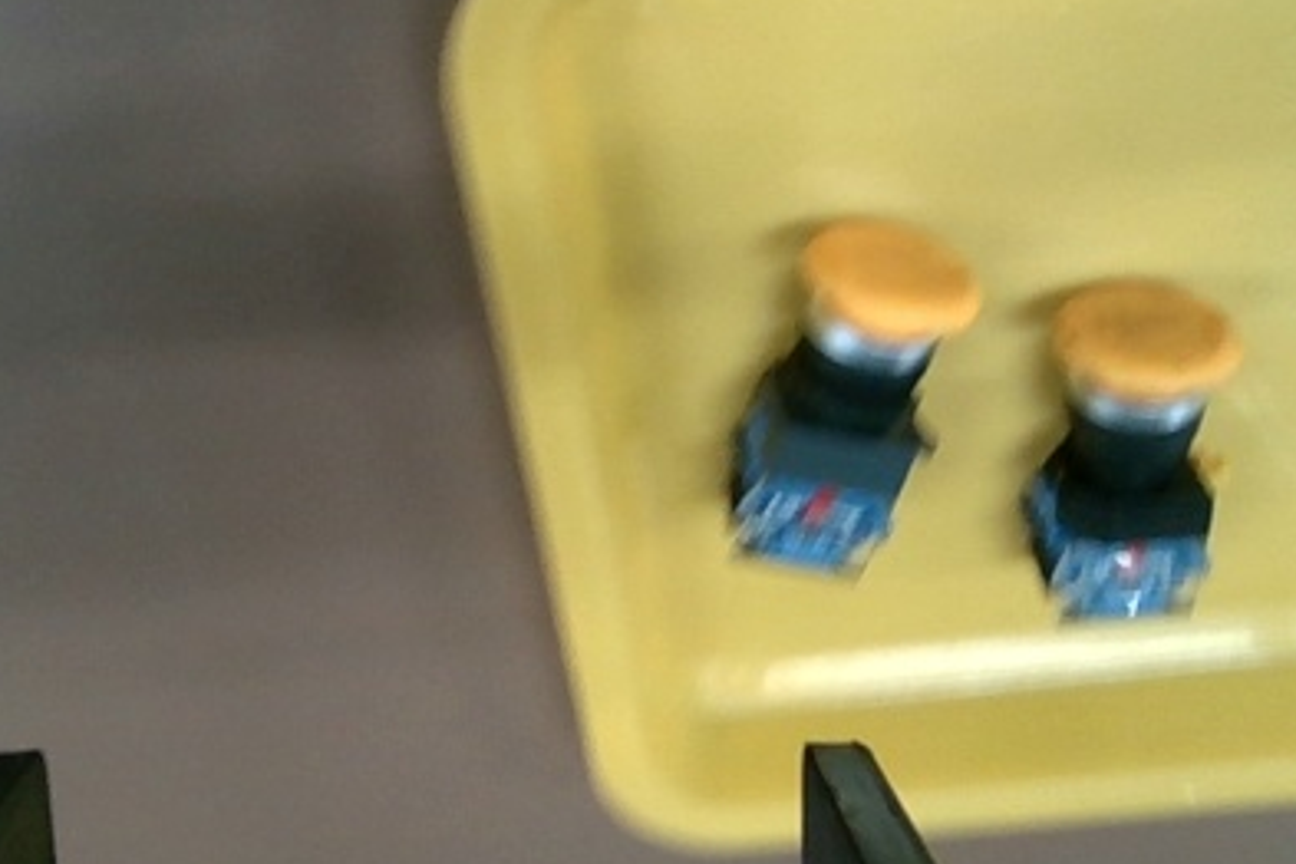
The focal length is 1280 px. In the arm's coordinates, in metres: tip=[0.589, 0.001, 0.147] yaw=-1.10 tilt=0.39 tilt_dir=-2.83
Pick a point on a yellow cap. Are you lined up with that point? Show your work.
Yellow cap: at (882, 275)
Spot straight below the gripper: (491, 298)
Gap right in the image ≈ 0.085 m
Gap up in the image ≈ 0.003 m
Image right, in the arm's axes = (cos(yaw), sin(yaw)) = (cos(-1.10), sin(-1.10)) = (0.454, -0.891)
Image up, in the arm's axes = (-sin(yaw), cos(yaw)) = (0.891, 0.454)
Move = gap right * image right + gap up * image up = 0.085 * (0.454, -0.891) + 0.003 * (0.891, 0.454) = (0.041, -0.074) m
Target = tip + move = (0.589, 0.001) + (0.041, -0.074) = (0.630, -0.073) m
Length of the move = sqrt(0.041^2 + (-0.074)^2) = 0.085 m
Lined up (within 0.02 m)? 0.085 >= 0.02, so no
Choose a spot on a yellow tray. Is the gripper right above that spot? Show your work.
Yellow tray: at (1218, 37)
Spot straight below the gripper: (491, 298)
Gap right in the image ≈ 0.154 m
Gap up in the image ≈ 0.051 m
Image right, in the arm's axes = (cos(yaw), sin(yaw)) = (cos(-1.10), sin(-1.10)) = (0.454, -0.891)
Image up, in the arm's axes = (-sin(yaw), cos(yaw)) = (0.891, 0.454)
Move = gap right * image right + gap up * image up = 0.154 * (0.454, -0.891) + 0.051 * (0.891, 0.454) = (0.115, -0.114) m
Target = tip + move = (0.589, 0.001) + (0.115, -0.114) = (0.704, -0.113) m
Length of the move = sqrt(0.115^2 + (-0.114)^2) = 0.162 m
Lined up (within 0.02 m)? 0.162 >= 0.02, so no
